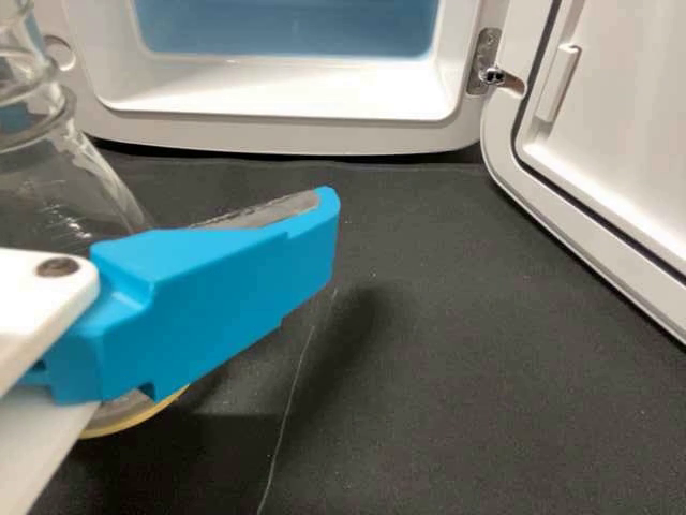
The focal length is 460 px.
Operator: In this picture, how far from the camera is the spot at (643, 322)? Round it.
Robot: approximately 21 cm
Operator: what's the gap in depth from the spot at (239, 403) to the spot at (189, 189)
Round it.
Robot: approximately 10 cm
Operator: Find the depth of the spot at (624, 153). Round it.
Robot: approximately 20 cm
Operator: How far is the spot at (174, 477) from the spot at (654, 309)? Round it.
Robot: approximately 20 cm
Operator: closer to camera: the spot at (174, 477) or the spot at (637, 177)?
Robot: the spot at (174, 477)
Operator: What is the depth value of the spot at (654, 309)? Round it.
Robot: approximately 20 cm
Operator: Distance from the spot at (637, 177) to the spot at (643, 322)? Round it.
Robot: approximately 6 cm
